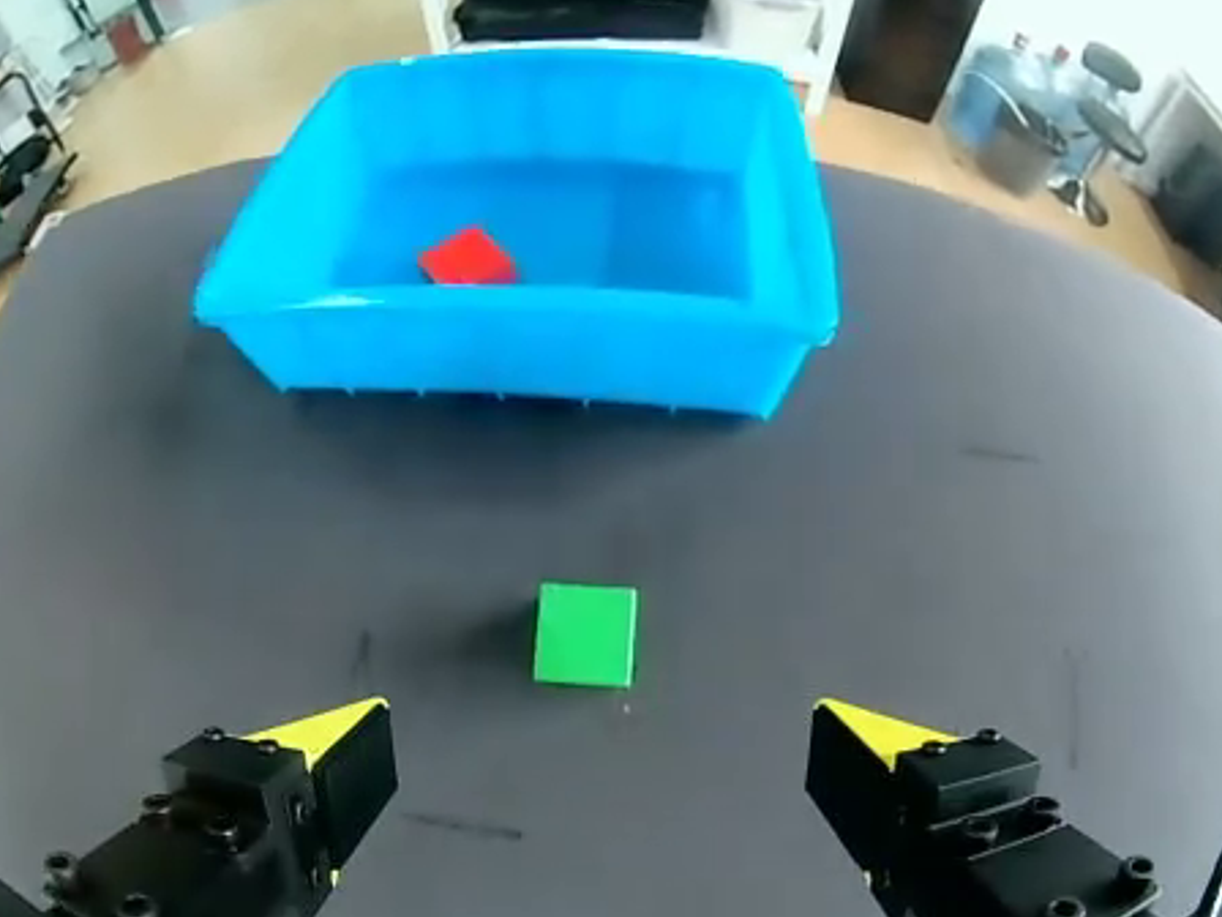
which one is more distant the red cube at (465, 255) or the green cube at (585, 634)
the red cube
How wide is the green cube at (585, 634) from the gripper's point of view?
3.1 centimetres
